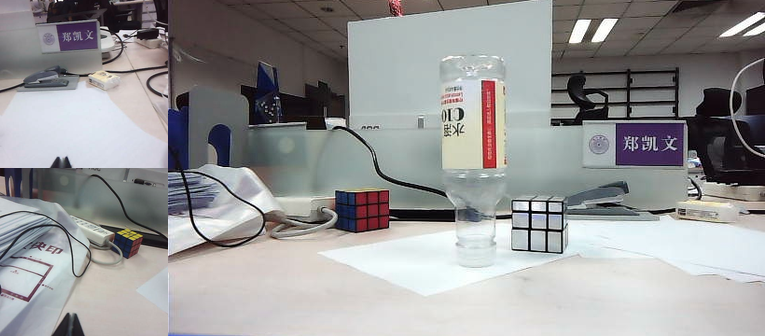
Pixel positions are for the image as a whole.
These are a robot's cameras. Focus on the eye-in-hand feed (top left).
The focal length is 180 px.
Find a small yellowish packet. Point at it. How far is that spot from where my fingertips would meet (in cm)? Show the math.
Where the fingertips would meet: pixel (61, 159), depth: about 9.6 cm
Small yellowish packet: pixel (104, 79), depth: about 48.7 cm
Forward = object depth - fingertip depth = 48.7 - 9.6 = 39.1 cm
Right of the fingertips: about 7.8 cm
Down from the fingertips: about -6.3 cm
Distance = sqrt(forward^2 + right^2 + down^2) = sqrt(39.1^2 + 7.8^2 + (-6.3)^2) = 40.4 cm
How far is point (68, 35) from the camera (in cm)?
54.8
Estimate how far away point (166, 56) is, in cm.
66.7
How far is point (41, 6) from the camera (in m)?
3.58
